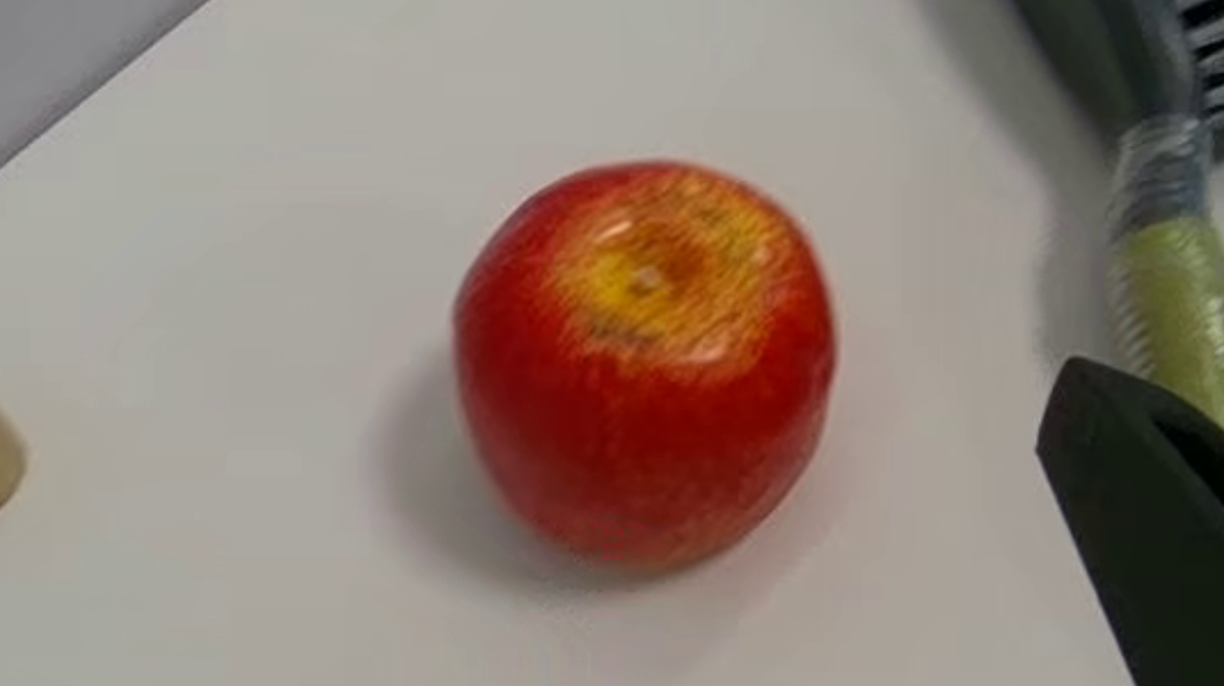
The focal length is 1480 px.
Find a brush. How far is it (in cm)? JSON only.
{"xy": [1163, 65], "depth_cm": 31.8}
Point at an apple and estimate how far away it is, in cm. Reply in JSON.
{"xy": [644, 360], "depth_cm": 27.8}
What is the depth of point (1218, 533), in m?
0.097
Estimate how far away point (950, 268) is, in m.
0.347
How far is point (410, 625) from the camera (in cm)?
33.6
